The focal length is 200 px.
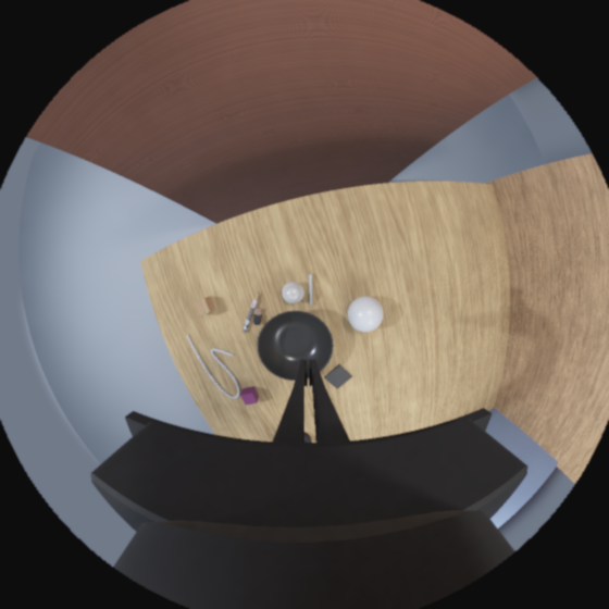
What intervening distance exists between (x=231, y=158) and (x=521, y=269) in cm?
93.5

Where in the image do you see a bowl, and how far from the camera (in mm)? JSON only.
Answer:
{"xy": [294, 343], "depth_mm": 402}

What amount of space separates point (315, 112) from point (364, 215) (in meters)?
0.306

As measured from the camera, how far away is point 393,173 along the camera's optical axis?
843 millimetres

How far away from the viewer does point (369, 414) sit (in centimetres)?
45.4

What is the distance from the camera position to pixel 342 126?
0.410 meters

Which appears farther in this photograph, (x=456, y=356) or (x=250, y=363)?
(x=456, y=356)

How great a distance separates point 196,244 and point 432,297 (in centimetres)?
53.0

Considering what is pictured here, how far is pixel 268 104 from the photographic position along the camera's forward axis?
0.904ft

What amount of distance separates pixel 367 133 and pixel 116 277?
168.7 cm

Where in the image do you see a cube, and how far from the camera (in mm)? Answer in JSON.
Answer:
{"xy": [249, 395], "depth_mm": 392}

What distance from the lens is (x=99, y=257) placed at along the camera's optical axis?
96.2cm

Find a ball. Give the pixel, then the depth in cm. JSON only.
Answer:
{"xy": [293, 293], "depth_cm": 34.7}

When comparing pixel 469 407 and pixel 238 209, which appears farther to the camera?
pixel 238 209

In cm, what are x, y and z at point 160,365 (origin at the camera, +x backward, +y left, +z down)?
(-114.2, 102.9, 43.9)

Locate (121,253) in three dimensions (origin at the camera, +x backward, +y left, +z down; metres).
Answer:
(-0.981, 1.296, -0.358)

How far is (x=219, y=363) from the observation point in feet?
1.334

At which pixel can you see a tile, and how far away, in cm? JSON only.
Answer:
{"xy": [338, 376], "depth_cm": 42.0}

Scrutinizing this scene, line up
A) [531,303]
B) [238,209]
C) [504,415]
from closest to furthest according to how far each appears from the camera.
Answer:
[531,303] < [504,415] < [238,209]

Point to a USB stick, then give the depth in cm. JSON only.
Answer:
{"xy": [258, 317], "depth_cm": 38.2}

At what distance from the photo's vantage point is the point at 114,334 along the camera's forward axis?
3.543 ft

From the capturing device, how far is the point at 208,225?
1003 millimetres
